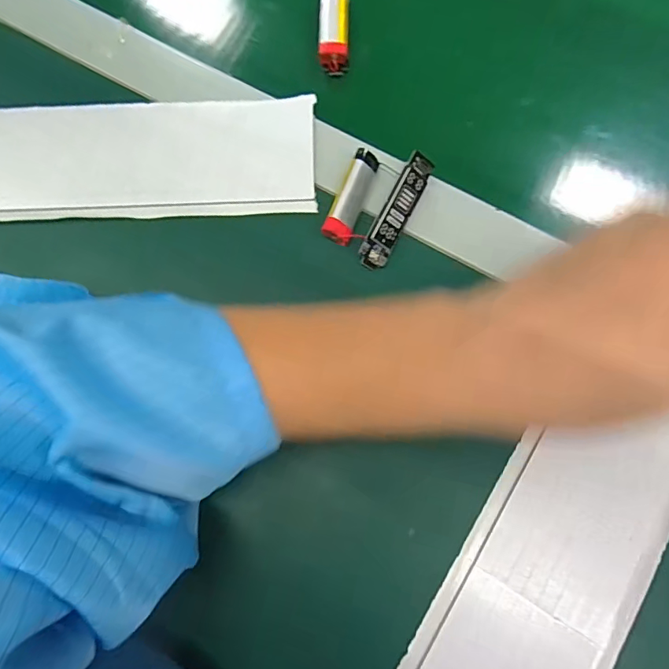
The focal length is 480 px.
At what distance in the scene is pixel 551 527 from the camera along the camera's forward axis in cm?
23.2

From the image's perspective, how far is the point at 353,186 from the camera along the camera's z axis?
26.9cm

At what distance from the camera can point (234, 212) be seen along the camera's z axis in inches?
11.08

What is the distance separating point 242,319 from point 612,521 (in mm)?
200

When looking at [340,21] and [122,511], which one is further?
[340,21]

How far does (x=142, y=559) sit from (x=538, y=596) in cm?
17.9

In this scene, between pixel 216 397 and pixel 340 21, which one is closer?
pixel 216 397

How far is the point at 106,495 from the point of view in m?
0.174

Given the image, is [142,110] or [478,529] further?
[142,110]

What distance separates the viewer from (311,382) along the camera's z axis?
0.176 metres

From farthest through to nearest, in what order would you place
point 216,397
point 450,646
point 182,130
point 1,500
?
point 182,130 > point 450,646 > point 216,397 > point 1,500

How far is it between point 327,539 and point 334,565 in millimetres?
13

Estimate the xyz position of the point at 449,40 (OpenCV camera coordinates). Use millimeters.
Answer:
(146, -374, 607)

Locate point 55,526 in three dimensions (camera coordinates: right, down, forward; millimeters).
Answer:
(-83, 58, 143)

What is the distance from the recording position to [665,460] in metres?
0.237

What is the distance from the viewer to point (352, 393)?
7.03 inches

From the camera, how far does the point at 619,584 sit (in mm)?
224

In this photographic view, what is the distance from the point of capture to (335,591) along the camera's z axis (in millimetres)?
235

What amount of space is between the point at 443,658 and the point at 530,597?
0.162 ft

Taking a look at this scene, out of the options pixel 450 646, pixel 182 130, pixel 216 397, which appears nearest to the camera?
pixel 216 397

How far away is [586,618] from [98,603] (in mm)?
209

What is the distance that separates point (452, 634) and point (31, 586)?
0.584 ft

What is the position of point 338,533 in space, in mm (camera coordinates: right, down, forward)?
(2, 100, 241)
